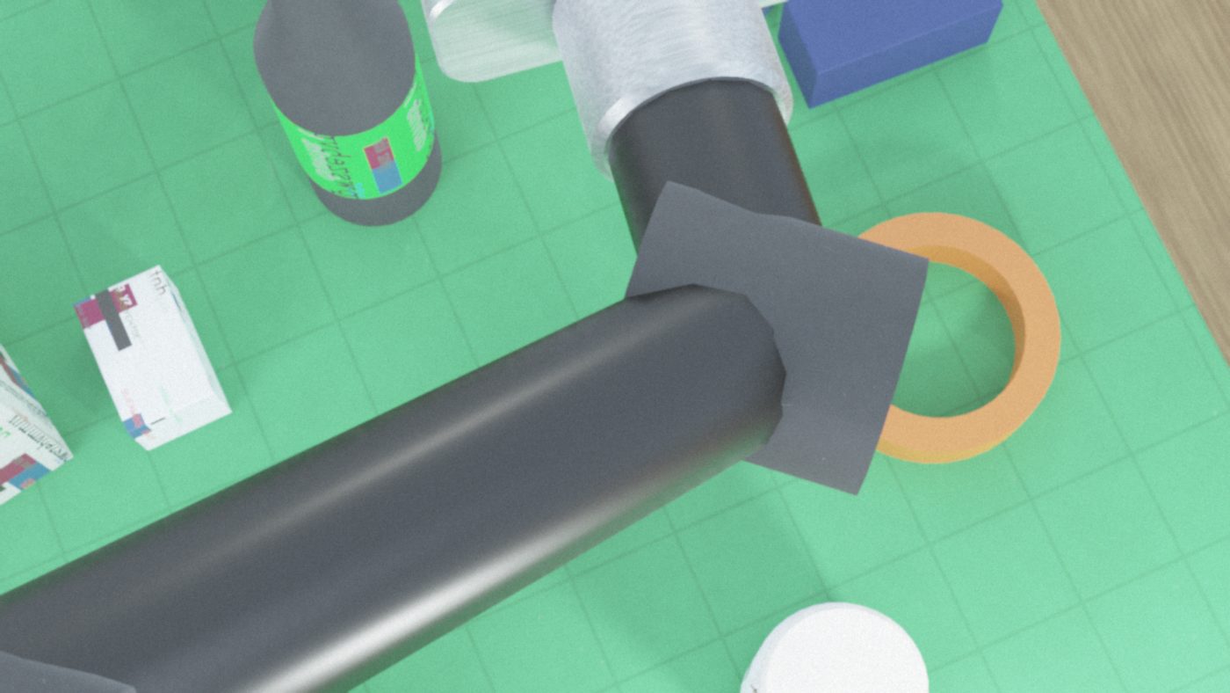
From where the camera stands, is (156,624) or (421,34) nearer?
(156,624)

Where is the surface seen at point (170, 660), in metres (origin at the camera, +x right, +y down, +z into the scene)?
(-0.087, 0.062, 0.399)

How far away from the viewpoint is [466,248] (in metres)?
0.898

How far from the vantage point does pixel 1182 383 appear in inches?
34.70

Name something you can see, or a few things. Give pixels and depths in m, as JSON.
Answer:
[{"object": "block", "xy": [875, 40], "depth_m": 0.875}]

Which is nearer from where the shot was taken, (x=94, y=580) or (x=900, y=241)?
(x=94, y=580)

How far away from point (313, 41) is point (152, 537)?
347 millimetres

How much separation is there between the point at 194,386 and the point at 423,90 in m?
0.156

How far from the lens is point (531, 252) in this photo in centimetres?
89.8

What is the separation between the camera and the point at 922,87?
3.004 feet

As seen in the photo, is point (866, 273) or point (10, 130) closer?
point (866, 273)

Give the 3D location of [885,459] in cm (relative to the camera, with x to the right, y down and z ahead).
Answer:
(11.6, 4.9, 87.4)

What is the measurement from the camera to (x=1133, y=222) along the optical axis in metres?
0.899

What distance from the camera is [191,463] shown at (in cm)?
87.5

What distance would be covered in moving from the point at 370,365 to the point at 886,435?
0.225 metres

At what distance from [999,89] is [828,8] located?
0.308 feet

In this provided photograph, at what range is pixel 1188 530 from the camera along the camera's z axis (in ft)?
2.840

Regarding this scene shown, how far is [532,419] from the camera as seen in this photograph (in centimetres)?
47.3
